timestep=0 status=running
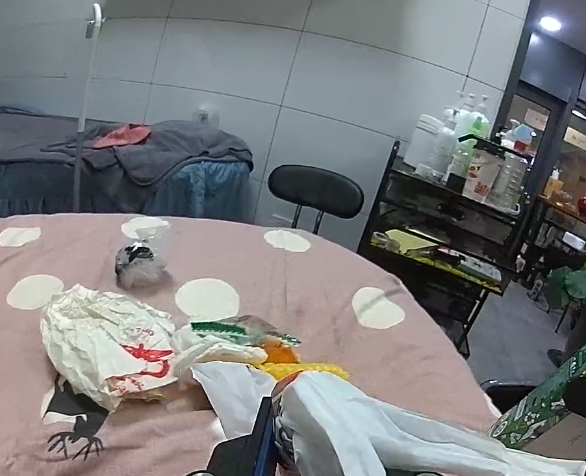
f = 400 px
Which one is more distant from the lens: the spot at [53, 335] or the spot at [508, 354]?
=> The spot at [508, 354].
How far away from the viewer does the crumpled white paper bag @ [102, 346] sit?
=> About 0.26 m.
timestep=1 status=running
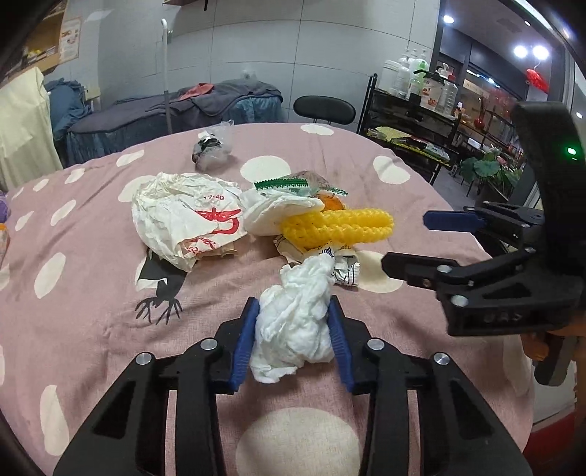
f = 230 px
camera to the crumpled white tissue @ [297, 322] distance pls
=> About 0.10 m.
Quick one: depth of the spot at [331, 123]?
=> About 1.04 m.
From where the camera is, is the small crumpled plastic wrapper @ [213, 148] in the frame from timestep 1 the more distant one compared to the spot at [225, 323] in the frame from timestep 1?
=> Yes.
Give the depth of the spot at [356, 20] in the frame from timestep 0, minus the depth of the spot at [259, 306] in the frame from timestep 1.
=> 1.15 m.
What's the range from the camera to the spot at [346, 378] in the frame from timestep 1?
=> About 0.07 m.
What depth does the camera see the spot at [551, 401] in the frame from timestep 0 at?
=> About 0.15 m.
